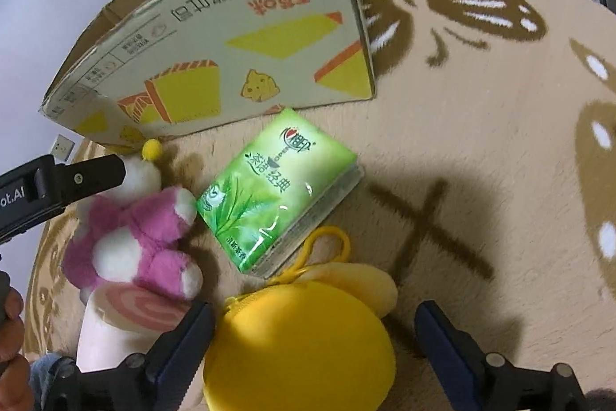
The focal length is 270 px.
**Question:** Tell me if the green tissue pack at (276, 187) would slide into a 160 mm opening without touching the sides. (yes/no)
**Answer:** Yes

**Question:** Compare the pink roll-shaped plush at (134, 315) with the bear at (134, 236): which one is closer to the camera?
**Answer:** pink roll-shaped plush

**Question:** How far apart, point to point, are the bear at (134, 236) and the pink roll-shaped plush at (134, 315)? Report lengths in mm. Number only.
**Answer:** 56

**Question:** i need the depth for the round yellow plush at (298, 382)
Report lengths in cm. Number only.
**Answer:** 9.1

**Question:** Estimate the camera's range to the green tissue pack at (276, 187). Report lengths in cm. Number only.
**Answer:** 12.5

